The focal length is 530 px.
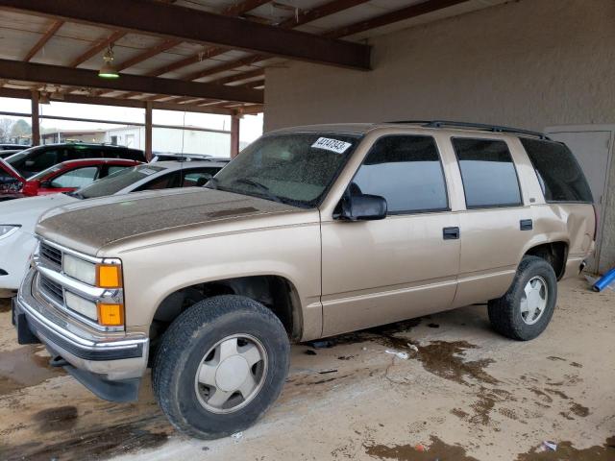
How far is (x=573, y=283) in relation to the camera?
765cm

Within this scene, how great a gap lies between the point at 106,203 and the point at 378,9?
779 cm

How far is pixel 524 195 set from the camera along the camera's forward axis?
471 cm

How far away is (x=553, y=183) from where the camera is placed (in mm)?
5074

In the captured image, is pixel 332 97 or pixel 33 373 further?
pixel 332 97

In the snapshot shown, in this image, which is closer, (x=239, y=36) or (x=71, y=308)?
(x=71, y=308)

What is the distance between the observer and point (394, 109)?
439 inches

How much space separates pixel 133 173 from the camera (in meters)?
6.76

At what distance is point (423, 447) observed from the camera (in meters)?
3.20

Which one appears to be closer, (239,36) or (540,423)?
(540,423)

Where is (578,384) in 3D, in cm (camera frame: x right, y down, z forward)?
(217, 124, 422)

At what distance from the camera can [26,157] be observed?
39.8 feet

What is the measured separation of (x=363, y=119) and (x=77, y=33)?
22.9 feet

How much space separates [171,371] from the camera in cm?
286

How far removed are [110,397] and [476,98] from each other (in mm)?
8499

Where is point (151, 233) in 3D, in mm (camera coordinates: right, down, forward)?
(-831, 18, 2805)

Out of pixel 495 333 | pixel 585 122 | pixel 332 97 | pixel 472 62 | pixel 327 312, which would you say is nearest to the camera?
pixel 327 312

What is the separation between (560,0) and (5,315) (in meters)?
8.71

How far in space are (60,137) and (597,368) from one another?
112 ft

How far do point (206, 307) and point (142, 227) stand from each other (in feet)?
1.89

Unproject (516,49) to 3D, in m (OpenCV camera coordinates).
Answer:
(3.50, -3.03, 8.81)

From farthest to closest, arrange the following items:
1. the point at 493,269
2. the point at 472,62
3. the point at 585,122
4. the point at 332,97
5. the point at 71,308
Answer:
the point at 332,97 > the point at 472,62 > the point at 585,122 > the point at 493,269 > the point at 71,308

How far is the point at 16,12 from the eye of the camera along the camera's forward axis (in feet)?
26.3
